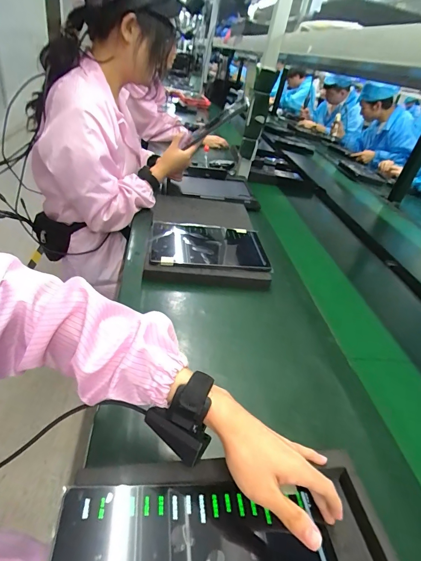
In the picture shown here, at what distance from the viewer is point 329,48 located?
0.647m

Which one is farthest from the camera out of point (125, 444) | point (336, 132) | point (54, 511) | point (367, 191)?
point (336, 132)

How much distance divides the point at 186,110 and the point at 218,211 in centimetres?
159.3

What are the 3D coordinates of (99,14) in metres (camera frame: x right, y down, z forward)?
(-0.244, -0.585, 0.700)

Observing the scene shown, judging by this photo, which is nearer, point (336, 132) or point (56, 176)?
point (56, 176)

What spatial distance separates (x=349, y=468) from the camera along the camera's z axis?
35.5 cm

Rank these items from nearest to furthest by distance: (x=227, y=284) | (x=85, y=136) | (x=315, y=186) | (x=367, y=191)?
(x=227, y=284) → (x=85, y=136) → (x=315, y=186) → (x=367, y=191)

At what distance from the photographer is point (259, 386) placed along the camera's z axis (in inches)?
18.92

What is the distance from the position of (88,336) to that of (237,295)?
38.2cm

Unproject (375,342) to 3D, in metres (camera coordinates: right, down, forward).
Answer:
(0.316, 0.118, 0.610)

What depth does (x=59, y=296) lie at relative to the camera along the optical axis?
0.310 metres

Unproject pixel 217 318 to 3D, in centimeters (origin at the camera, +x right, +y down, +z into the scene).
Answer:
(1.2, 6.9, 57.9)

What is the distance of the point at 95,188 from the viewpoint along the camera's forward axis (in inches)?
29.78

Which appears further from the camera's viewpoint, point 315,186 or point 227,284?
point 315,186

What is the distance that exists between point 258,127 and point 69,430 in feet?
4.223

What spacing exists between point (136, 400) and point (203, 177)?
91.7cm

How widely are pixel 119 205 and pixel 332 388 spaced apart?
645 millimetres

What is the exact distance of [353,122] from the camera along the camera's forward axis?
7.785ft

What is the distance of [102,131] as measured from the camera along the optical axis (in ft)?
2.410

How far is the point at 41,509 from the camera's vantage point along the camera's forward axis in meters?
0.915

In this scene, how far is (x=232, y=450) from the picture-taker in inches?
11.39

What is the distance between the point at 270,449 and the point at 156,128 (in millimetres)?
1421

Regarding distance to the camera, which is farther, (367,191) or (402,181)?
(367,191)
